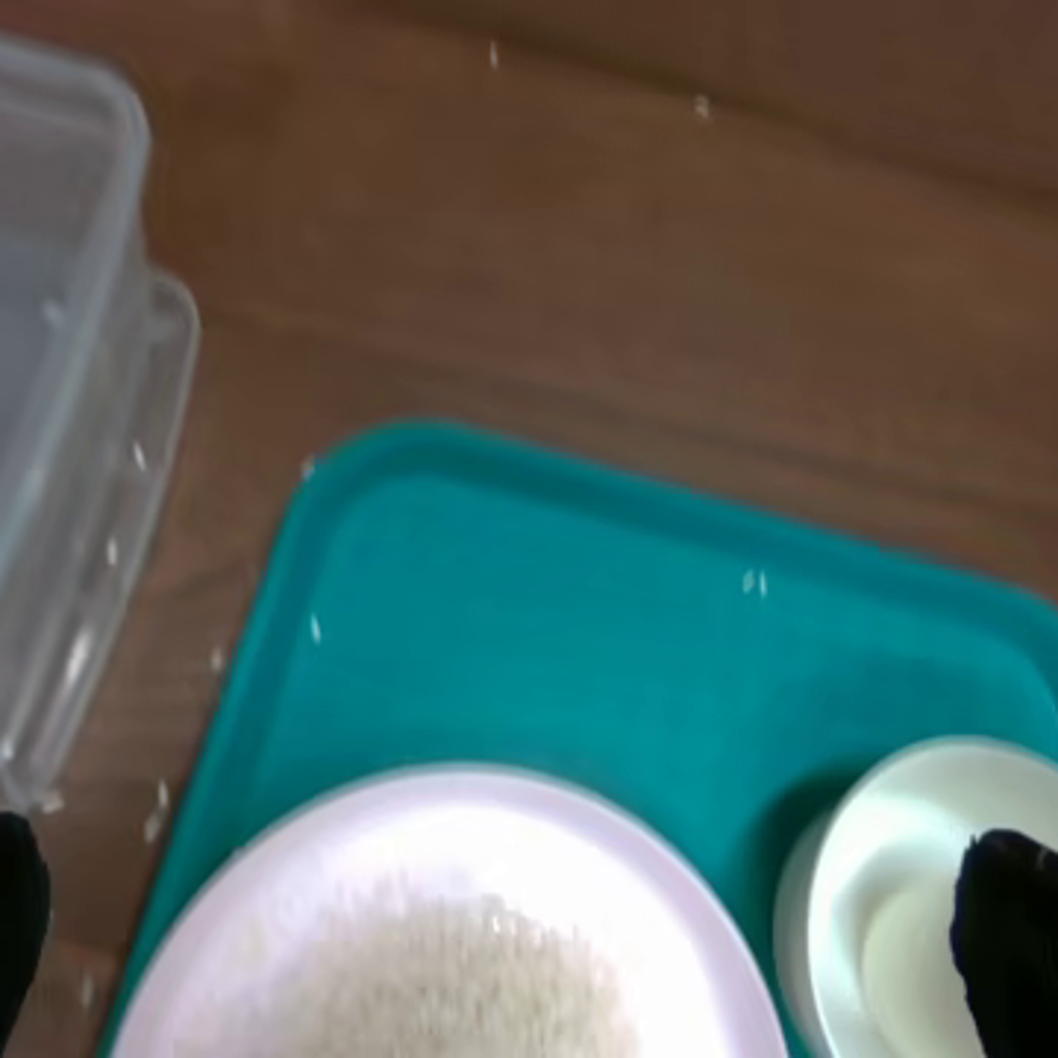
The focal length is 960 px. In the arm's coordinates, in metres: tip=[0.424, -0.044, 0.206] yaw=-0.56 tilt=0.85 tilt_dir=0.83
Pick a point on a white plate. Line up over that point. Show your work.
White plate: pixel (439, 833)
Where the gripper would land: (366, 895)
Offset right in the picture ≈ 0.020 m
Offset up in the picture ≈ 0.017 m
Picture right, in the arm's axes = (cos(yaw), sin(yaw)) = (cos(-0.56), sin(-0.56)) = (0.847, -0.531)
Picture up, in the arm's axes = (-sin(yaw), cos(yaw)) = (0.531, 0.847)
Move = offset right × picture right + offset up × picture up = 0.020 × (0.847, -0.531) + 0.017 × (0.531, 0.847) = (0.026, 0.004) m
Goal = tip + move = (0.424, -0.044) + (0.026, 0.004) = (0.450, -0.040) m
Distance to move = √(0.026² + 0.004²) = 0.026 m
Lined up to begin with (within 0.02 m)? 0.026 ≥ 0.02, so no
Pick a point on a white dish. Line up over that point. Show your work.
White dish: pixel (865, 894)
Where the gripper would land: (366, 895)
Offset right in the picture ≈ 0.156 m
Offset up in the picture ≈ 0.001 m
Picture right, in the arm's axes = (cos(yaw), sin(yaw)) = (cos(-0.56), sin(-0.56)) = (0.847, -0.531)
Picture up, in the arm's axes = (-sin(yaw), cos(yaw)) = (0.531, 0.847)
Move = offset right × picture right + offset up × picture up = 0.156 × (0.847, -0.531) + 0.001 × (0.531, 0.847) = (0.133, -0.082) m
Goal = tip + move = (0.424, -0.044) + (0.133, -0.082) = (0.557, -0.126) m
Distance to move = √(0.133² + (-0.082)²) = 0.156 m
Lined up to begin with (within 0.02 m)? 0.156 ≥ 0.02, so no
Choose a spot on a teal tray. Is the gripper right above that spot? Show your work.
Teal tray: pixel (533, 612)
Where the gripper would land: (366, 895)
Offset right in the picture ≈ 0.051 m
Offset up in the picture ≈ 0.091 m
Picture right, in the arm's axes = (cos(yaw), sin(yaw)) = (cos(-0.56), sin(-0.56)) = (0.847, -0.531)
Picture up, in the arm's axes = (-sin(yaw), cos(yaw)) = (0.531, 0.847)
Move = offset right × picture right + offset up × picture up = 0.051 × (0.847, -0.531) + 0.091 × (0.531, 0.847) = (0.092, 0.050) m
Goal = tip + move = (0.424, -0.044) + (0.092, 0.050) = (0.516, 0.006) m
Distance to move = √(0.092² + 0.050²) = 0.105 m
Lined up (within 0.02 m)? 0.105 ≥ 0.02, so no
